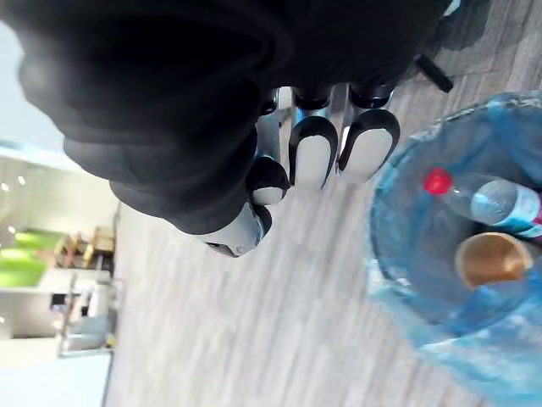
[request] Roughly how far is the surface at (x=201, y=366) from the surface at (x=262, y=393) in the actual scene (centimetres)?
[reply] 48.9
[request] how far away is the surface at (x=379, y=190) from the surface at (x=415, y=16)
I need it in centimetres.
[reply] 28.0
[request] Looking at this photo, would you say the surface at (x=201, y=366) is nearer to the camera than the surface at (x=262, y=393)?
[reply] no
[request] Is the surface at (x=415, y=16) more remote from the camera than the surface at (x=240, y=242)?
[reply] no
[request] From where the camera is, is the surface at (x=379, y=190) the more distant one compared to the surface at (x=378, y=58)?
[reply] yes
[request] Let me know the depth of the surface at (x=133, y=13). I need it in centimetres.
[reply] 4.3
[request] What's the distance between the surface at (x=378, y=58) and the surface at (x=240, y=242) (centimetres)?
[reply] 9.1
